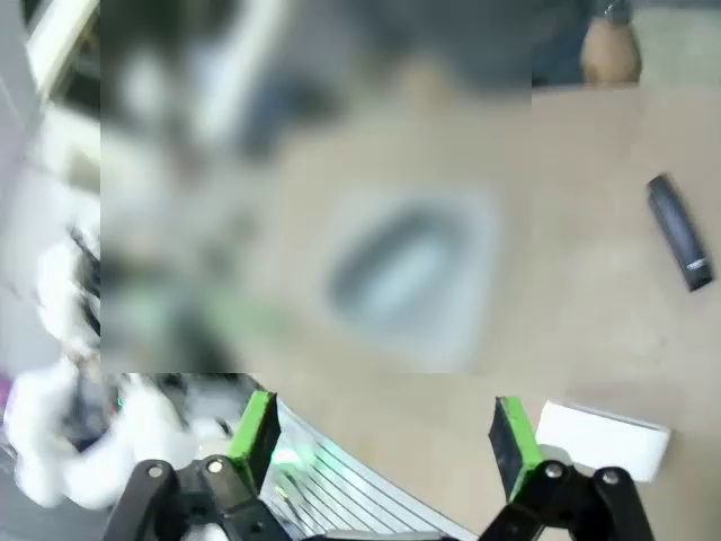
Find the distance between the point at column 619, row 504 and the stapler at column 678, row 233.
Estimated: 35.0 cm.

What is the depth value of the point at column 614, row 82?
Looks like 40.2 cm.

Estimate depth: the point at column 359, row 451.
70.0 cm, roughly.

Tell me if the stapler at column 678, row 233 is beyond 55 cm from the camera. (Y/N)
N

